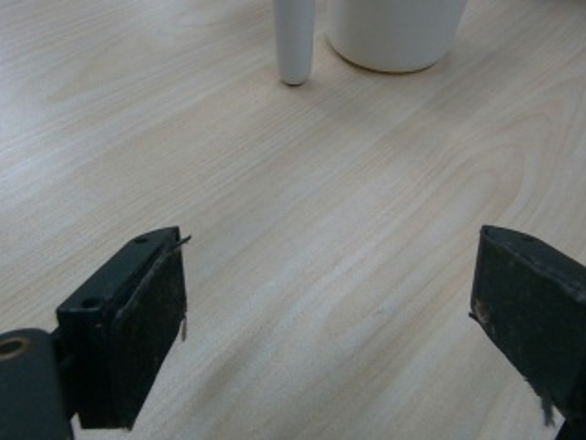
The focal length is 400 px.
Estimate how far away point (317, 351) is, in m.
0.126
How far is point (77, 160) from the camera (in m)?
0.173
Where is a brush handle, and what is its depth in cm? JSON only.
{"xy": [293, 43], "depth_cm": 18.2}
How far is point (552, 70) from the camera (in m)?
0.218
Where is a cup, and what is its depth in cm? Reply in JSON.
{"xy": [396, 35], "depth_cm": 19.2}
